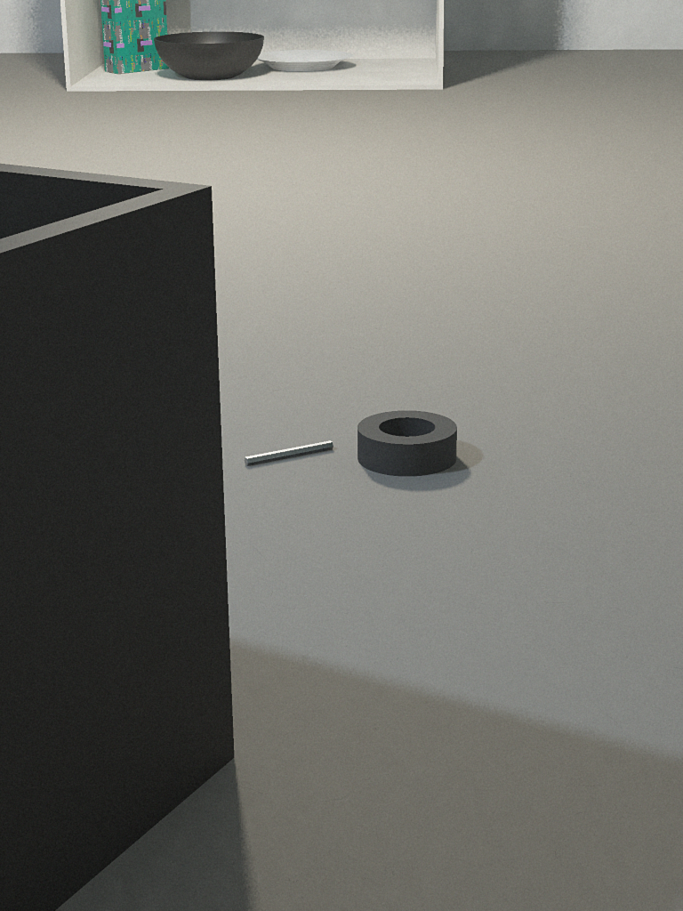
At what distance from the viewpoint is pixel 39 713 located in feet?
1.637

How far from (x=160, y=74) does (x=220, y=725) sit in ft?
6.440

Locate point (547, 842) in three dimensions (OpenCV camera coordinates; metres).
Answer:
(0.072, 0.135, 0.557)

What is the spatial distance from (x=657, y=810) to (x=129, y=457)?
9.04 inches

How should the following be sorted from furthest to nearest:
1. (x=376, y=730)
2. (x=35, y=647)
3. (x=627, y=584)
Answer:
1. (x=627, y=584)
2. (x=376, y=730)
3. (x=35, y=647)

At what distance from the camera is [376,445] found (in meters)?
0.882

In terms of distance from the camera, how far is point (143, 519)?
0.531m

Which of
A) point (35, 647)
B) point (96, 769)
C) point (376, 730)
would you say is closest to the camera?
point (35, 647)

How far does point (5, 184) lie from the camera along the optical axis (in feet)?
1.846

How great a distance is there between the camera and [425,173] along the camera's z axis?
1702mm

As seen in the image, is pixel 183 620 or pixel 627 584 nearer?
pixel 183 620

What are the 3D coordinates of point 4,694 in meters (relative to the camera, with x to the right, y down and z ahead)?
(-0.102, 0.072, 0.482)

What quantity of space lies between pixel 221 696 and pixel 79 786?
3.32 inches

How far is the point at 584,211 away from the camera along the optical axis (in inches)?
59.69

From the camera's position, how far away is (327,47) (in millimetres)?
2575

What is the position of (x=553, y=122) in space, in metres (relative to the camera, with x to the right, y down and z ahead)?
(0.266, -0.418, 2.004)

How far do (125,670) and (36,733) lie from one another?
4.6cm

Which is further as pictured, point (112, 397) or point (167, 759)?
point (167, 759)

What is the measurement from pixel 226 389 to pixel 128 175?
2.429ft

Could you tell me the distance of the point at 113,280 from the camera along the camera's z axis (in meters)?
0.495

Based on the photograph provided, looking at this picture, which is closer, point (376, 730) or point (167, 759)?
point (167, 759)

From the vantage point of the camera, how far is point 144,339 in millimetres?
514

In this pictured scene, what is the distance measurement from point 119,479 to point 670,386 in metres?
0.584
